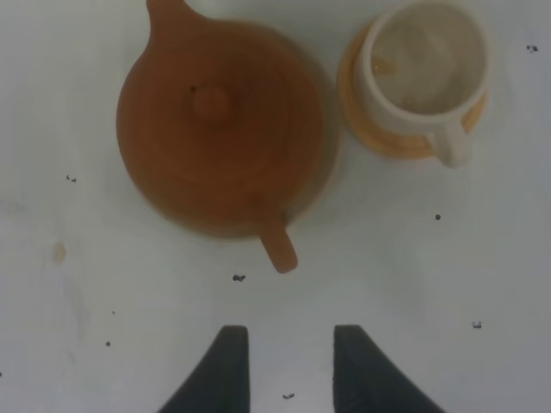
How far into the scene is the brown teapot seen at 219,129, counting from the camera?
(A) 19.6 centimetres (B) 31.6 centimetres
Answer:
A
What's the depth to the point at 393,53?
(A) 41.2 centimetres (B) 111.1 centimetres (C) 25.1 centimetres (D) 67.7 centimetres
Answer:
C
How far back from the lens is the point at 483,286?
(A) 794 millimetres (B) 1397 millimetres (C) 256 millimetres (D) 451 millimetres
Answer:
C
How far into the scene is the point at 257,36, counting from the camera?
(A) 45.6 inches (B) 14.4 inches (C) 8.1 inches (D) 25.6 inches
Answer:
C
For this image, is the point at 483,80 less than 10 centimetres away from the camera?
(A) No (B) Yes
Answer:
A
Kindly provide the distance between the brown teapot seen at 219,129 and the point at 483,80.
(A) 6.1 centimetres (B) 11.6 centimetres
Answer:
B
